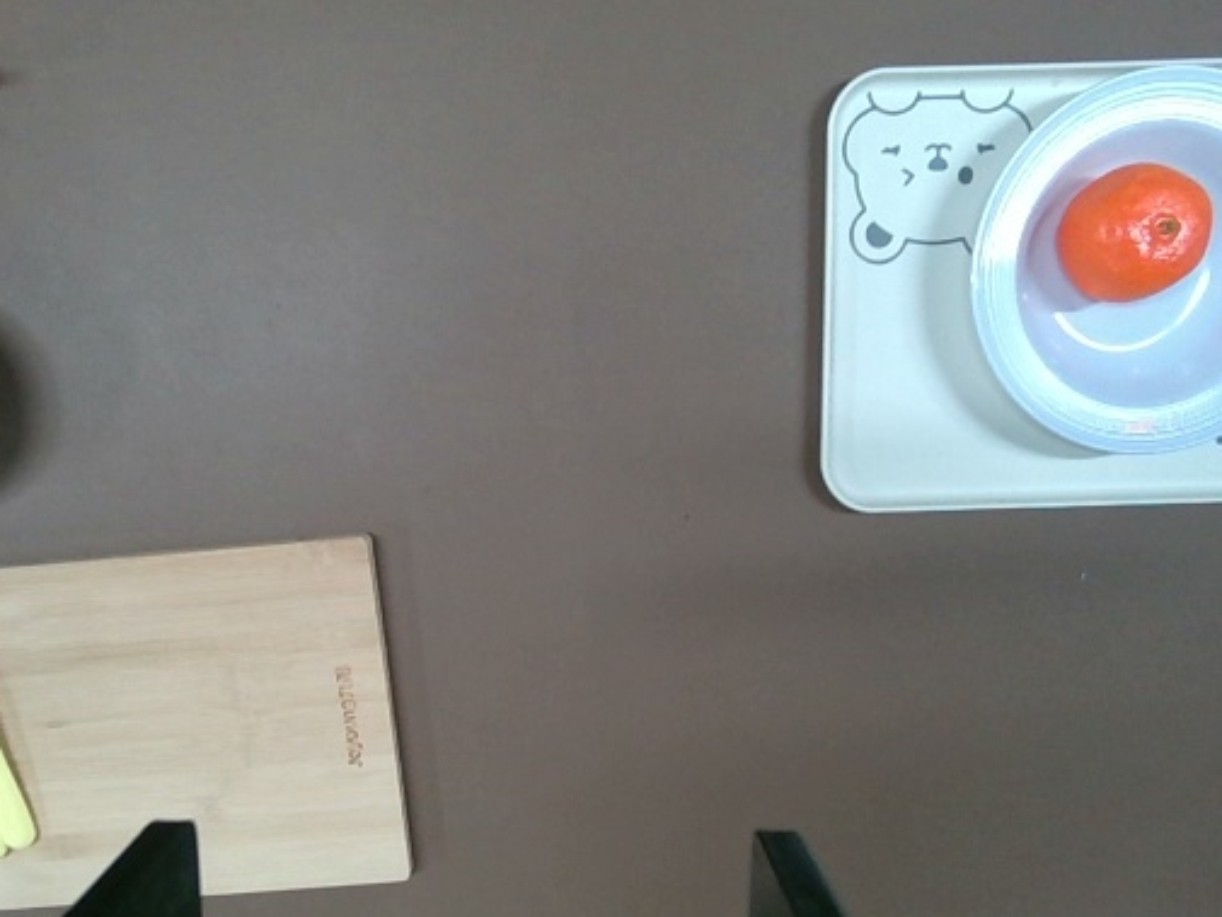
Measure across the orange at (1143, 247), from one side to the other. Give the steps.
Real span: about 7.1 cm
Edges: (1108, 176), (1163, 286)
Span in pixels = sqrt((1163 - 1108)^2 + (286 - 176)^2) = 123 px
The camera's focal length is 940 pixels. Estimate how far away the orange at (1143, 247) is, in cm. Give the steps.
Depth = focal length * real span / span in pixels = 940 * 7.1 / 123 = 54.3 cm
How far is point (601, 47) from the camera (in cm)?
55.8
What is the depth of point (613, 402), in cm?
59.4
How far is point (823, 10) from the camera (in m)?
0.55
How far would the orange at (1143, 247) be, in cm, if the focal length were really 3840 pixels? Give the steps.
Depth = focal length * real span / span in pixels = 3840 * 7.1 / 123 = 221.7 cm
